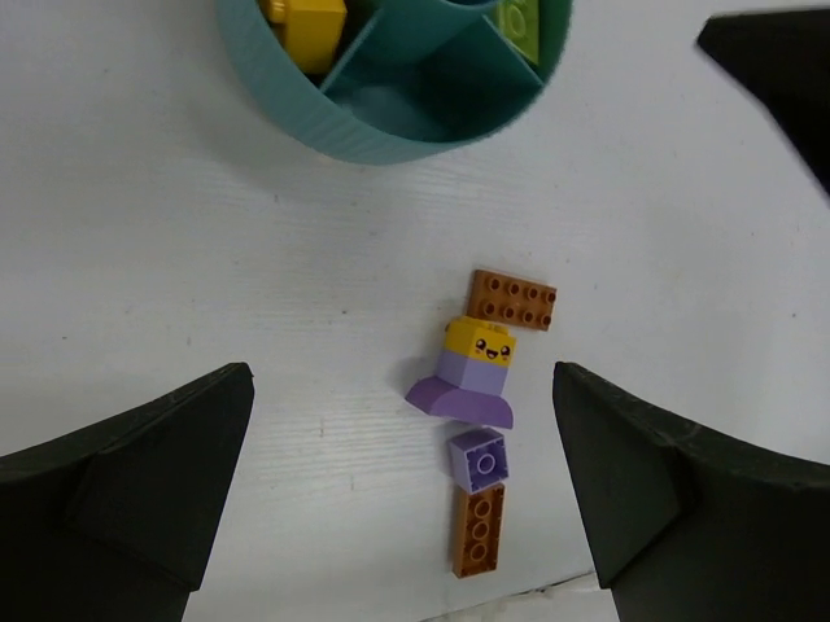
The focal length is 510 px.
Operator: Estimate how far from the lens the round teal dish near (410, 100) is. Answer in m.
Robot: Approximately 0.275 m
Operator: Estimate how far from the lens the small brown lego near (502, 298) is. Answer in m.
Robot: Approximately 0.335 m
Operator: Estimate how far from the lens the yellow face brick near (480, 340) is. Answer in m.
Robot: Approximately 0.305 m
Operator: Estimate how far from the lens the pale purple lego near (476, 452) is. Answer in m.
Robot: Approximately 0.332 m
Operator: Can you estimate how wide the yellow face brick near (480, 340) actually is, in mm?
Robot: Approximately 23 mm
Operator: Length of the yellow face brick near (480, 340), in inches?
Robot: Approximately 1.7 in
